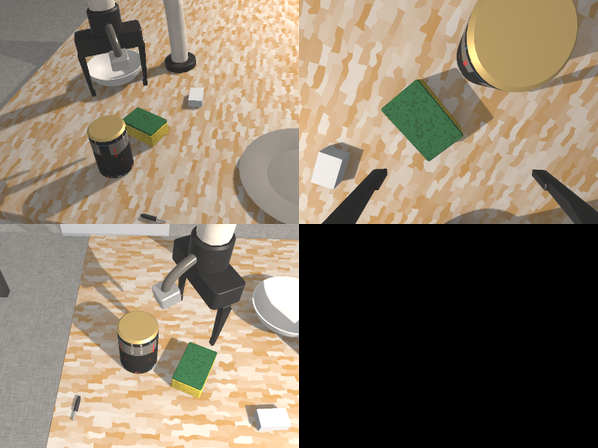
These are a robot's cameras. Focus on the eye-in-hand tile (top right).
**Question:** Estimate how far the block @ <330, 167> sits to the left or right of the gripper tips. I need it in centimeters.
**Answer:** Left 17.4 centimeters

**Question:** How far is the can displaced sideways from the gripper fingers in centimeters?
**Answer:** Right 3.7 centimeters

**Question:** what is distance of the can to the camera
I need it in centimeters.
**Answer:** 9.9 centimeters

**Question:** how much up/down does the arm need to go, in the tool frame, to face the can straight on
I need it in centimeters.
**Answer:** Up 8.5 centimeters

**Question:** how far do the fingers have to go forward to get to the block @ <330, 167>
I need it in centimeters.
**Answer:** 10.1 centimeters

